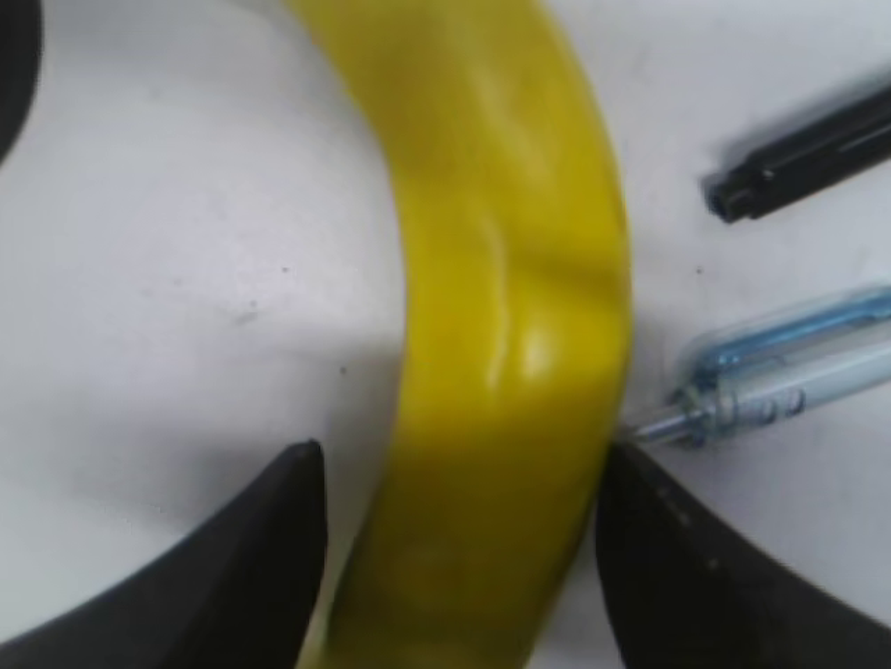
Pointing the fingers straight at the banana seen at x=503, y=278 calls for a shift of six millimetres to the right and forty-four millimetres up.
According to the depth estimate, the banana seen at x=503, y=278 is ninety-nine millimetres from the camera.
